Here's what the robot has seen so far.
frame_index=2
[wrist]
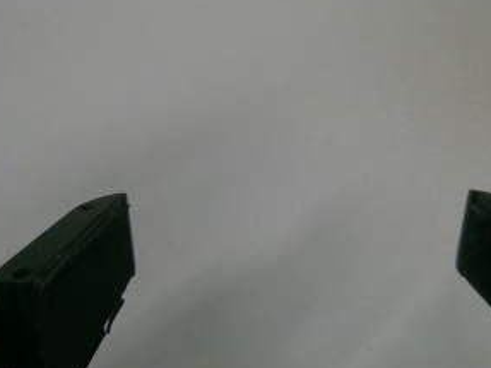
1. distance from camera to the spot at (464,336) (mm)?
That's 130 millimeters.
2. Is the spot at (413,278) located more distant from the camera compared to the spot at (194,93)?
nope
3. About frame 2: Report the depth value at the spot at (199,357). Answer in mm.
123 millimeters, roughly.
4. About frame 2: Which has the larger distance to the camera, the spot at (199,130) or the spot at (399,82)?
The spot at (399,82) is farther.
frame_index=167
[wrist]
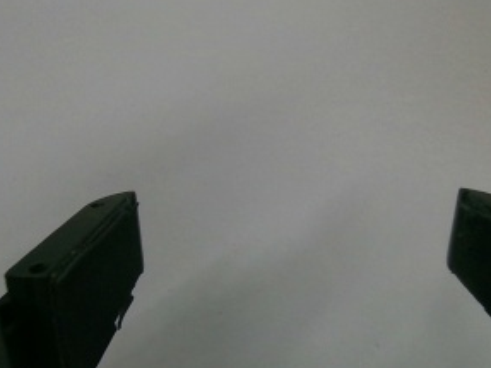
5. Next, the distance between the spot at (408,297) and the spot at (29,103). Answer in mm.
Somewhere around 190 millimeters.
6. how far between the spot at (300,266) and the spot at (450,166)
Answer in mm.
Roughly 87 millimeters.
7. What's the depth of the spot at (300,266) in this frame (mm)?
Close to 139 millimeters.
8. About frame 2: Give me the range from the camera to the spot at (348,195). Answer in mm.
163 millimeters or so.
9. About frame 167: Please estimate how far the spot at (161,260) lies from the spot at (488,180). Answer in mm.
That's roughly 144 millimeters.
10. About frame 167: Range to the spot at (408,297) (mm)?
Around 132 millimeters.
